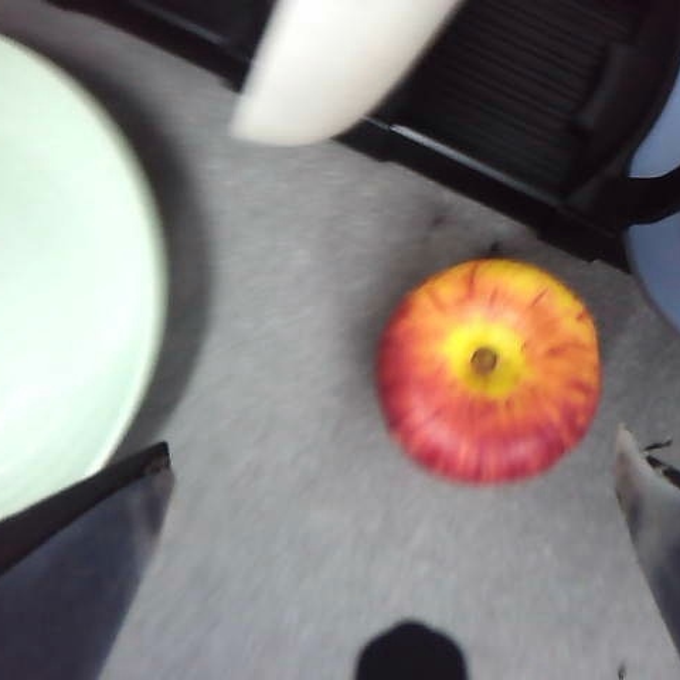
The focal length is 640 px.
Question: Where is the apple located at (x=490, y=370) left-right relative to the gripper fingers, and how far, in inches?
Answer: right: 1.0

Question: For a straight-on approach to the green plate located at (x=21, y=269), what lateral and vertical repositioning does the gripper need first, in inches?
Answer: left: 5.5, up: 0.4

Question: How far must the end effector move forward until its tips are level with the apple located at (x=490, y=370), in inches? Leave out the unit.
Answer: 2.1

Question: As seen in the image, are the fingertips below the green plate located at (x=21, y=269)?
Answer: yes

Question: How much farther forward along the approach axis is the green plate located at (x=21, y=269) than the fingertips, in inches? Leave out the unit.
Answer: 4.6

